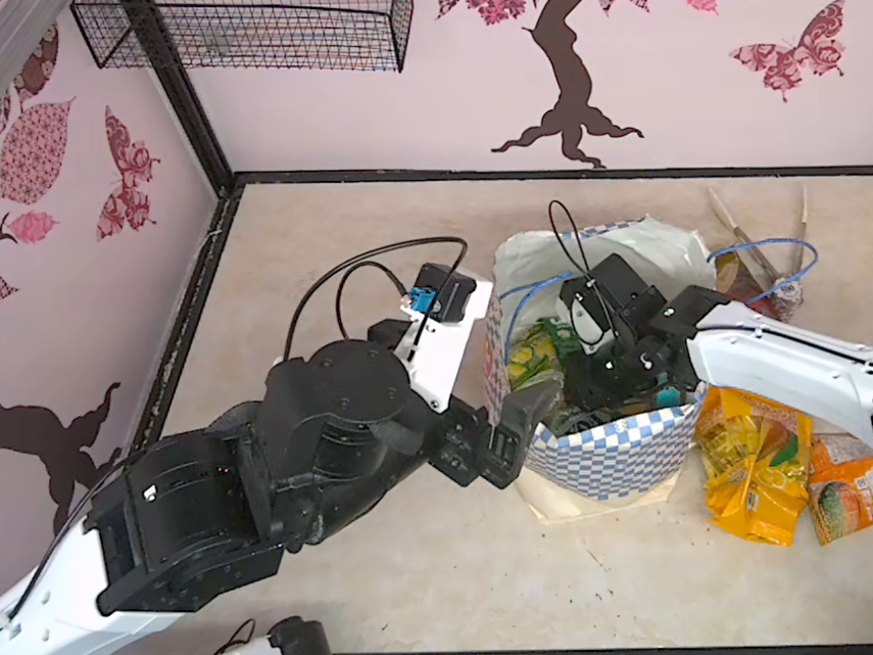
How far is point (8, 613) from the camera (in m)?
0.391
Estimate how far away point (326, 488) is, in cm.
40.6
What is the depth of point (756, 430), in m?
0.842
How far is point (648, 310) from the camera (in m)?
0.726
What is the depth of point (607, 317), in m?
0.722
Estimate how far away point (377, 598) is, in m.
0.836
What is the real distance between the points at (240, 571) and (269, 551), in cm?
1.8
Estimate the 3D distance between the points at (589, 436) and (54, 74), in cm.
73.6
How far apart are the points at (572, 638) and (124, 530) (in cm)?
55.7
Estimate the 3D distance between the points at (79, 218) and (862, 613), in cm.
99.3
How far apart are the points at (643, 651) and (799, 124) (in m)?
0.824
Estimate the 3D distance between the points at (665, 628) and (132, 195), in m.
0.882
